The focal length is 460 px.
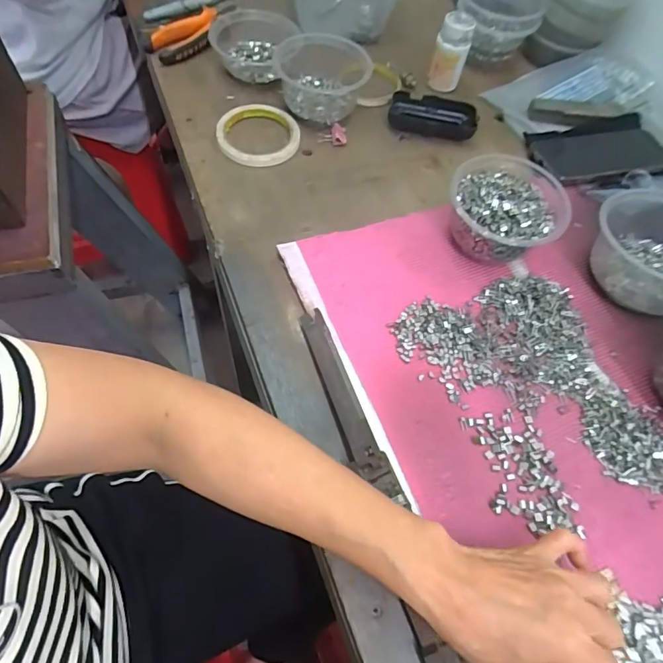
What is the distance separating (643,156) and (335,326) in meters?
0.503

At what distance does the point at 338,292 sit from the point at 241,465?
209 mm

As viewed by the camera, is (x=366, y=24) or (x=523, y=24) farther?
(x=366, y=24)

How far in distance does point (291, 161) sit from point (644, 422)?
443 millimetres

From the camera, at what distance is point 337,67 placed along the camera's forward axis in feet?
1.930

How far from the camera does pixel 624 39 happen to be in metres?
0.622

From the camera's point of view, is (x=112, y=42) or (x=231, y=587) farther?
(x=112, y=42)

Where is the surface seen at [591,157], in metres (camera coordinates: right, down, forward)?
(0.348, -0.233, 0.622)

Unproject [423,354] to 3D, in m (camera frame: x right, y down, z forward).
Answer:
(0.084, 0.021, 0.424)

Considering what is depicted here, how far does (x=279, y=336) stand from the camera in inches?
16.96

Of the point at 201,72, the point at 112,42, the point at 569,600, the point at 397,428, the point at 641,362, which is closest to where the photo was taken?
the point at 569,600

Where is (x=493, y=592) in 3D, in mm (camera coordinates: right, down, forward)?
(96, 155, 275)

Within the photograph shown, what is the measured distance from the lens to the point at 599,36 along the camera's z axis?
2.079ft

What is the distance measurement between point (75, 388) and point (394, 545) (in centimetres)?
20.9

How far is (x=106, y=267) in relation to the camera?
1121mm

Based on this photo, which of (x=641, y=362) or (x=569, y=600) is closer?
(x=569, y=600)

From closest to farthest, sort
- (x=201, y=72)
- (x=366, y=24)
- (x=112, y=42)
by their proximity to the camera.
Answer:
1. (x=201, y=72)
2. (x=366, y=24)
3. (x=112, y=42)

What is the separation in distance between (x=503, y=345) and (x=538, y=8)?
1.585ft

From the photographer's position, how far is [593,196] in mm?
540

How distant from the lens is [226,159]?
0.533 meters

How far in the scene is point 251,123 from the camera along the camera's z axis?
56.3 centimetres

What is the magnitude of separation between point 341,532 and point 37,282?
1.457 ft

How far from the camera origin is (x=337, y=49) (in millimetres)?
572
